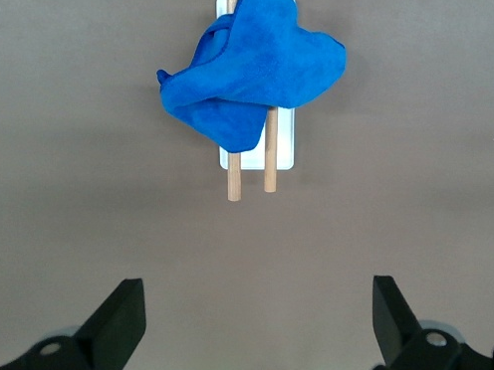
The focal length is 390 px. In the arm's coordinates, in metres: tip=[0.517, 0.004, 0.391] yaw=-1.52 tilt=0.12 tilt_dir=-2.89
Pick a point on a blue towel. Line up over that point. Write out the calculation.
Blue towel: pixel (256, 62)
Where the gripper would land: (270, 140)
Gap right in the image ≈ -0.009 m
Gap up in the image ≈ 0.091 m
Image right, in the arm's axes = (cos(yaw), sin(yaw)) = (cos(-1.52), sin(-1.52)) = (0.051, -0.999)
Image up, in the arm's axes = (-sin(yaw), cos(yaw)) = (0.999, 0.051)
Move = gap right · image right + gap up · image up = -0.009 · (0.051, -0.999) + 0.091 · (0.999, 0.051) = (0.090, 0.014) m
New position = tip + move = (0.517, 0.004) + (0.090, 0.014) = (0.607, 0.018) m
Length of the move = √(0.090² + 0.014²) = 0.091 m
Lined up before the move (within 0.02 m)? 0.091 ≥ 0.02, so no
